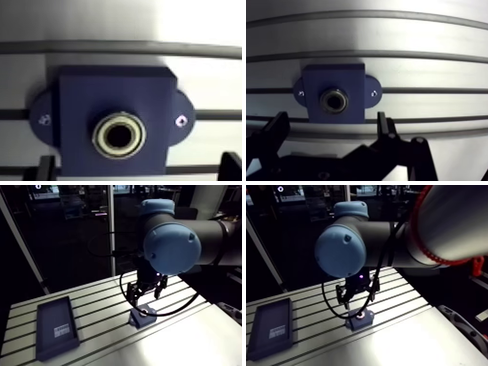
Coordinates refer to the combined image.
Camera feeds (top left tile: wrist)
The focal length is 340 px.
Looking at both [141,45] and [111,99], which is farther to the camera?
[141,45]

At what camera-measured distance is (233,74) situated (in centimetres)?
24.7

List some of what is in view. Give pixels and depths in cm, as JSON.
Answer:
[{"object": "bearing", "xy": [119, 134], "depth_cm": 22.1}, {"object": "blue housing", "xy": [86, 96], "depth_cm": 21.3}]

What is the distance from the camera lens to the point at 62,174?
0.756ft

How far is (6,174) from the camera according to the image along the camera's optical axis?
0.256 metres

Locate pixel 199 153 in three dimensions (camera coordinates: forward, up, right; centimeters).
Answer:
(26.8, -4.9, 6.4)

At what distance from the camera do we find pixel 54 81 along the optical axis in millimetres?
228

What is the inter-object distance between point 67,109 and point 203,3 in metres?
0.116

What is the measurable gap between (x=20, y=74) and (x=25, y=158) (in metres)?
0.068

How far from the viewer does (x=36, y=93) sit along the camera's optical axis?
9.18 inches

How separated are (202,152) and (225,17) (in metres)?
0.108

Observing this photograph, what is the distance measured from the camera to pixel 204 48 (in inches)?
9.57

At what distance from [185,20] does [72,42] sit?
7.8cm

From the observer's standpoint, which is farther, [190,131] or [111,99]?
[190,131]

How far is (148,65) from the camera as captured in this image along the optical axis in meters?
0.233

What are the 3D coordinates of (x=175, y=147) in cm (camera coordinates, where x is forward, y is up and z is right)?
(26.4, -4.4, 4.3)

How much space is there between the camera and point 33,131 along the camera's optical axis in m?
0.234

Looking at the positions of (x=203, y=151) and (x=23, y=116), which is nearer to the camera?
(x=23, y=116)
